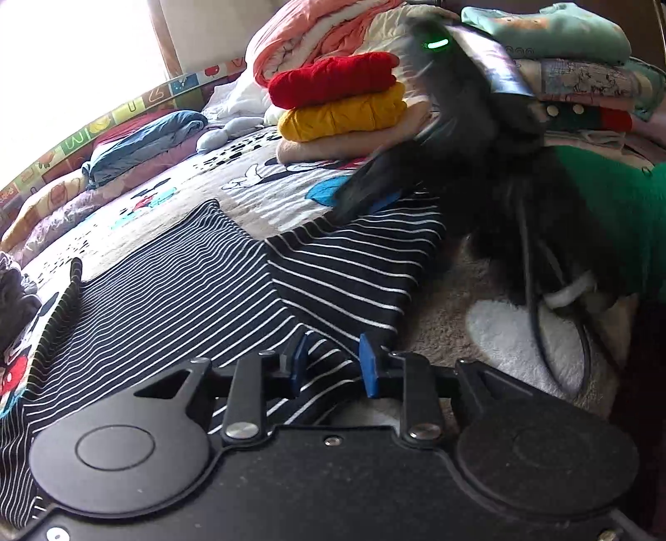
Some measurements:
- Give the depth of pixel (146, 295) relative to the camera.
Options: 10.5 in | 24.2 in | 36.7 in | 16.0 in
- 10.5 in
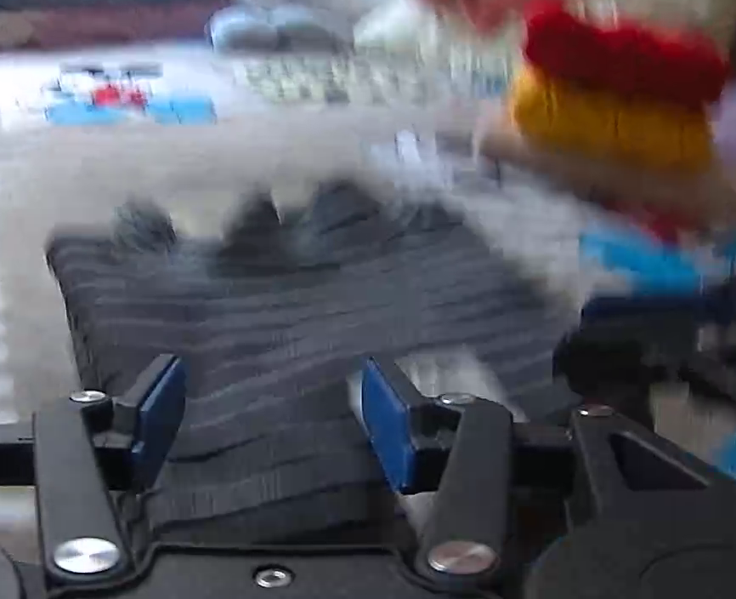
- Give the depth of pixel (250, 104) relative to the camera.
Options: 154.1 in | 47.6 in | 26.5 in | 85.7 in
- 26.5 in
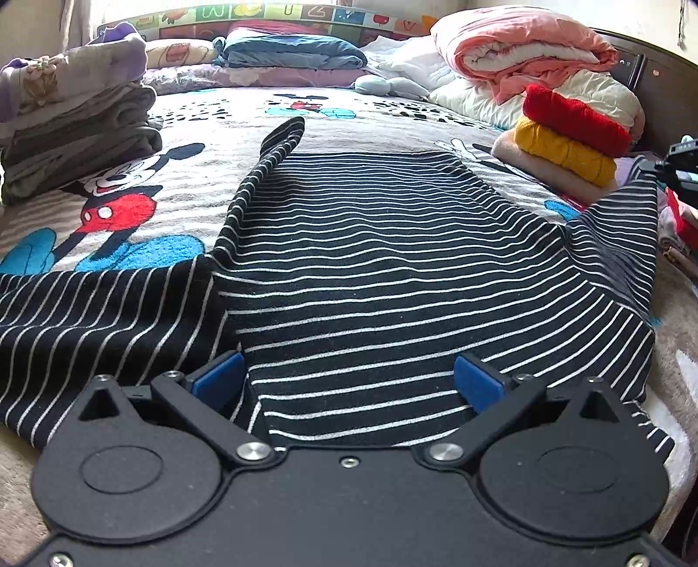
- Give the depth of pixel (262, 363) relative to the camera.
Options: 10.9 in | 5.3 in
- 5.3 in
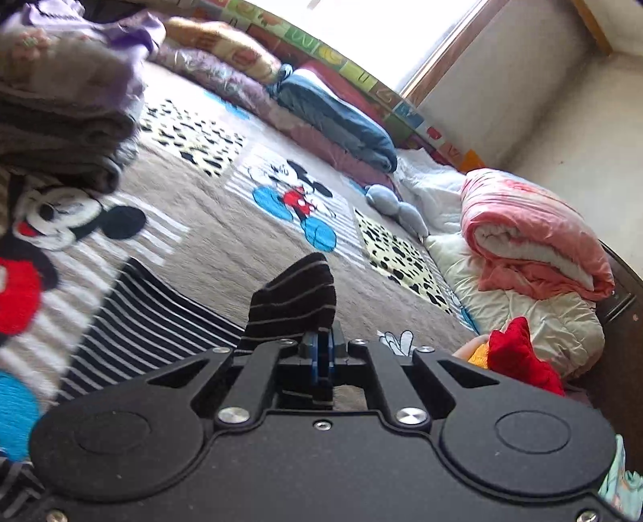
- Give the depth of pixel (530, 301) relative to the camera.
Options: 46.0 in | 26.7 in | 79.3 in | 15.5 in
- 26.7 in
